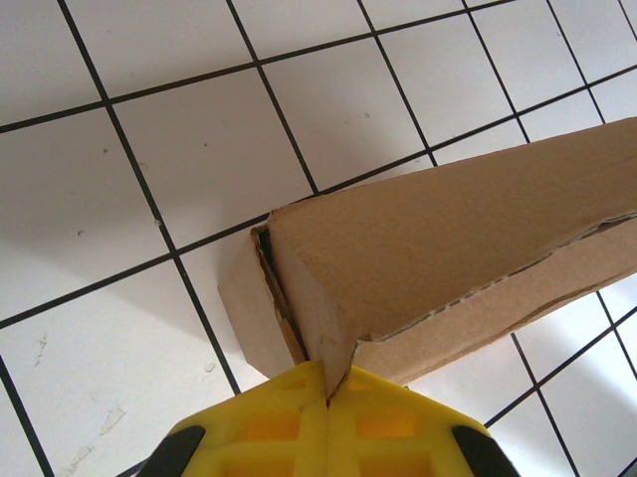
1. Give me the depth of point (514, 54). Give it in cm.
34.6
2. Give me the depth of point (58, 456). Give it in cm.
20.1
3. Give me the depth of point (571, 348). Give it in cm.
31.7
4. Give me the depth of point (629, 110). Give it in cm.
38.4
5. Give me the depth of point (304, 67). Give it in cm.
28.0
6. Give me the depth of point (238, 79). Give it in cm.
26.3
